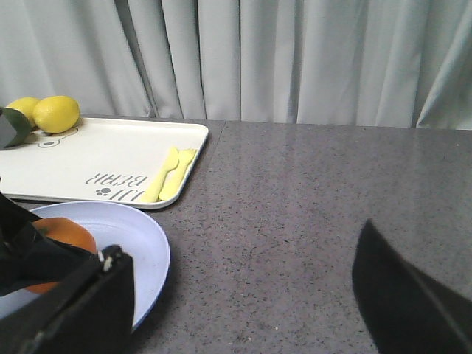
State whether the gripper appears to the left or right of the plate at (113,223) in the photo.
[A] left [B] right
[B]
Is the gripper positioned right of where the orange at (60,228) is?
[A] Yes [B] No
[A]
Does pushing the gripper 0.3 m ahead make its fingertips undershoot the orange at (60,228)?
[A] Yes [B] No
[B]
